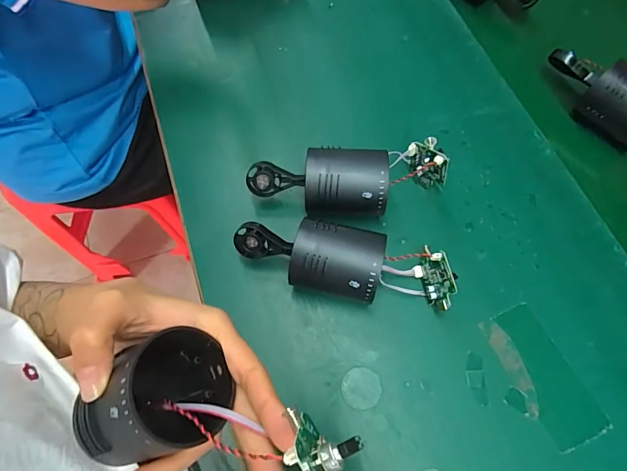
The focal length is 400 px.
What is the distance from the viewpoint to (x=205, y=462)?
37.6 centimetres

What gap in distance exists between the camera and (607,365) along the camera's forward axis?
0.992ft

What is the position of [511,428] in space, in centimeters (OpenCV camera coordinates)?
(14.3, 13.9, 28.6)

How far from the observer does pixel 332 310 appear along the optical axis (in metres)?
0.322

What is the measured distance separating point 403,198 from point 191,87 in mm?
265

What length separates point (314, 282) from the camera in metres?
0.294

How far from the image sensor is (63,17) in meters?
0.431

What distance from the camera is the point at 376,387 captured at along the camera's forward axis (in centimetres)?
29.7

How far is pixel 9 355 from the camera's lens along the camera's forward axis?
0.263 metres

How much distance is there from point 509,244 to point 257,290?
21.9 centimetres

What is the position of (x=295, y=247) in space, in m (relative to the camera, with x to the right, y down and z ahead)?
(-0.013, 0.009, 0.287)

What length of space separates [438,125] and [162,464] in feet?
1.154

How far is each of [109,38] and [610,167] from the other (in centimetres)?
59.2

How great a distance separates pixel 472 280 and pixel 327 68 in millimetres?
280

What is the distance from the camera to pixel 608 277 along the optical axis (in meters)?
0.330

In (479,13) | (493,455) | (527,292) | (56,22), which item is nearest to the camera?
(493,455)

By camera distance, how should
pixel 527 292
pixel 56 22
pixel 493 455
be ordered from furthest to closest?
pixel 56 22, pixel 527 292, pixel 493 455

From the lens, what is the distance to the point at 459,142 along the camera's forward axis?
383mm

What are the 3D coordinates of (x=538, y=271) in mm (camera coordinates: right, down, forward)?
(188, 30, 333)

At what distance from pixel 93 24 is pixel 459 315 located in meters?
0.507

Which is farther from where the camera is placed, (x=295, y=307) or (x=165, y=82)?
(x=165, y=82)

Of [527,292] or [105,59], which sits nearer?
[527,292]

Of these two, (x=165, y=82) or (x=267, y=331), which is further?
(x=165, y=82)
